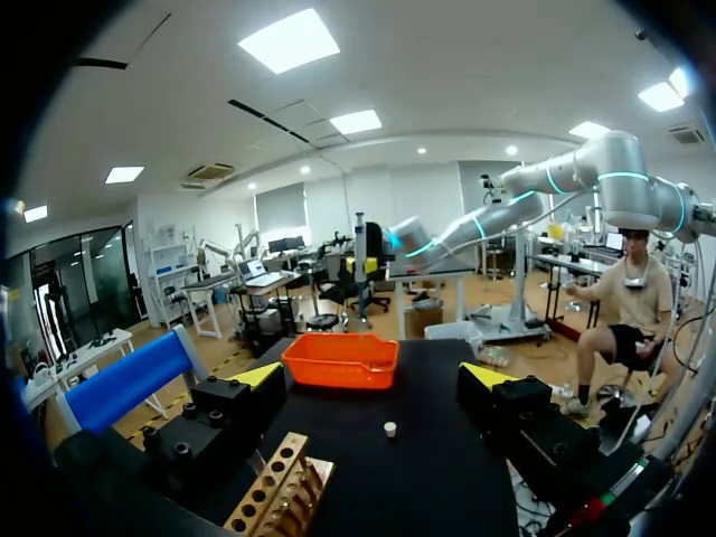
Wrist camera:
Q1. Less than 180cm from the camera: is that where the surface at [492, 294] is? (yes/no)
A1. No

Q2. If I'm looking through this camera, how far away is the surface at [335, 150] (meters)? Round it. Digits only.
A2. 3.52

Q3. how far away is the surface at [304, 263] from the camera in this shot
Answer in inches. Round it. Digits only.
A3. 105

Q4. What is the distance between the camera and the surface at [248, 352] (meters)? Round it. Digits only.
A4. 2.31

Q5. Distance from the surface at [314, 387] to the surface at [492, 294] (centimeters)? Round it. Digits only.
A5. 340

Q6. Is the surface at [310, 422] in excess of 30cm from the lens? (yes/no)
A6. Yes

